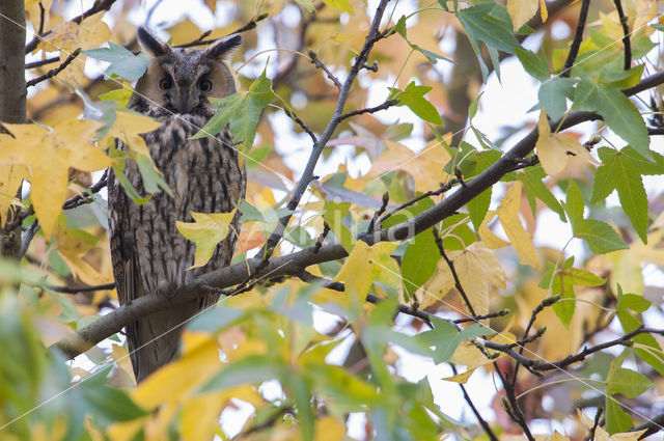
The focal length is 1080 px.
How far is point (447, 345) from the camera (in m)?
0.807
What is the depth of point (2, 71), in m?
0.894
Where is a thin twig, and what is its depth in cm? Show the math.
Position in the image: (212, 40)
Edges: (173, 47), (268, 16)
Apparent size = √((268 - 173)² + (47 - 16)²) = 100 px
Physical size ≈ 9.5 cm
Distance = focal length × physical size / apparent size = 1080 × 9.5 / 100 = 102.6 cm
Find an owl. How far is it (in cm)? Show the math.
Position in the image: (189, 187)
Edges: (145, 377), (195, 50)
Apparent size = √((195 - 145)² + (377 - 50)²) = 331 px
Physical size ≈ 34.8 cm
Distance = focal length × physical size / apparent size = 1080 × 34.8 / 331 = 113.5 cm
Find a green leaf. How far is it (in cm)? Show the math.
Position in the image: (625, 187)
Edges: (602, 147), (646, 241)
Apparent size = √((646 - 602)² + (241 - 147)²) = 104 px
Physical size ≈ 8.0 cm
Distance = focal length × physical size / apparent size = 1080 × 8.0 / 104 = 83.1 cm
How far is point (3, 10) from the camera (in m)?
0.885
